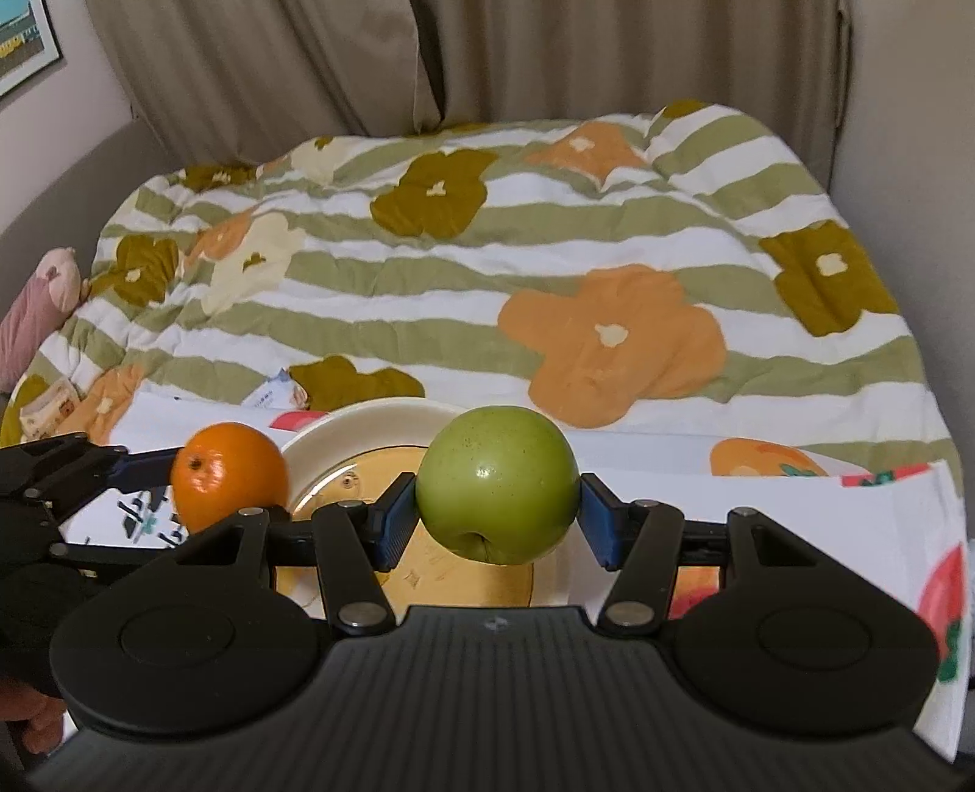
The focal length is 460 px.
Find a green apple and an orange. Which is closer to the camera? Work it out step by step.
Green apple: pixel (499, 477), depth ≈ 11.7 cm
Orange: pixel (228, 468), depth ≈ 16.3 cm
Comparison: 11.7 < 16.3
Closer to the camera: green apple
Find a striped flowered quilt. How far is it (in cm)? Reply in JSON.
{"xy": [662, 273], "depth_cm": 57.7}
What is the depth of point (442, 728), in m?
0.037
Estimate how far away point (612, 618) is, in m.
0.056
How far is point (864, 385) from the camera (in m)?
0.389
